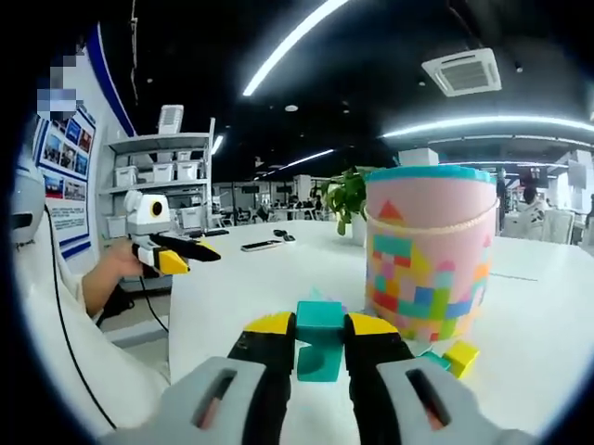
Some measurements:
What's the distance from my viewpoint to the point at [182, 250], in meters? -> 0.263 meters
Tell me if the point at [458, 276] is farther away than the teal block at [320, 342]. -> yep
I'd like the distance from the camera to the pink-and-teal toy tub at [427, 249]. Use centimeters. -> 17.2 centimeters
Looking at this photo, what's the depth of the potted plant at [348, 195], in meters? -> 0.618 meters
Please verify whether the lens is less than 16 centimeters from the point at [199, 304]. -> nope
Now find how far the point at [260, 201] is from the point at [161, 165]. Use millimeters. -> 4447 millimeters
